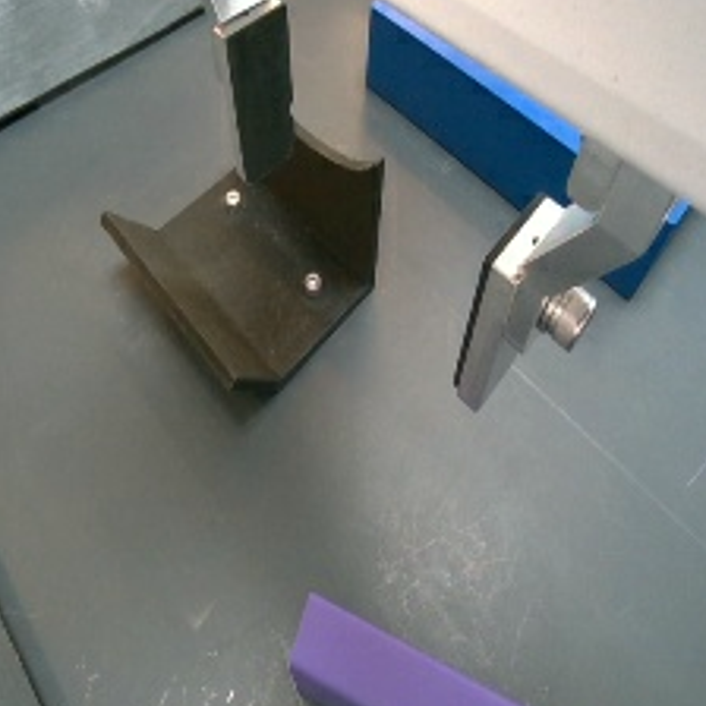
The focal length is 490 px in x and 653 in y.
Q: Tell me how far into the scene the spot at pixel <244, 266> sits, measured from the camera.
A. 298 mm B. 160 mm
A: A.
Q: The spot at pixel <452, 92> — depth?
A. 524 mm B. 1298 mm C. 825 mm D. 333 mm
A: D.
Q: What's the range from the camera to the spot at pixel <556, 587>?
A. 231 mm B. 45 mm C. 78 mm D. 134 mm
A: A.
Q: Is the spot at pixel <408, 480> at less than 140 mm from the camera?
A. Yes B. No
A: B.
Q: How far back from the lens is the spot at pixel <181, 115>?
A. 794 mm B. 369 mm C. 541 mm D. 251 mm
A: B.
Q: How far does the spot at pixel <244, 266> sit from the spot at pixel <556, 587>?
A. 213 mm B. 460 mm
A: A.
